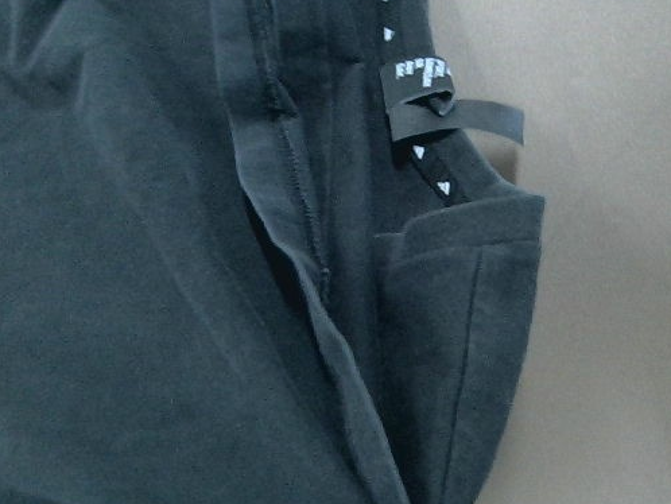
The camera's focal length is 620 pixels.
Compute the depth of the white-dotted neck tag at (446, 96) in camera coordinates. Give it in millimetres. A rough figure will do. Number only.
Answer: 275
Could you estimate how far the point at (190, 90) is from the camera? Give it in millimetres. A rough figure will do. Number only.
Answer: 267
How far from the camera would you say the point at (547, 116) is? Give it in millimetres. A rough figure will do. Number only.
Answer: 257
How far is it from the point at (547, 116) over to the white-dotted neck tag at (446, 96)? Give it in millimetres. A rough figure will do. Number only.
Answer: 45
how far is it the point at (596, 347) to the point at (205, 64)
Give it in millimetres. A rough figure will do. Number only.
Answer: 200
